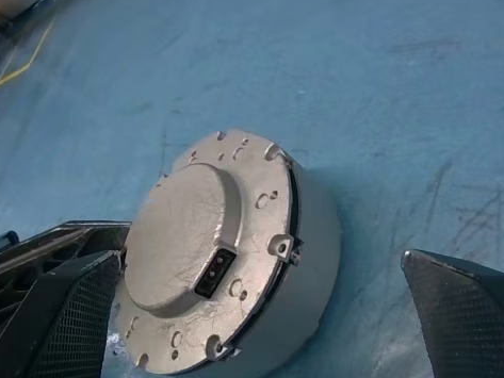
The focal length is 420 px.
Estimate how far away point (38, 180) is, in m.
0.438
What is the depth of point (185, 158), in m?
0.177
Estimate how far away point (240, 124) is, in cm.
23.8
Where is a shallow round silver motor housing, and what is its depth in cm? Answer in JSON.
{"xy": [225, 288], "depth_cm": 13.4}
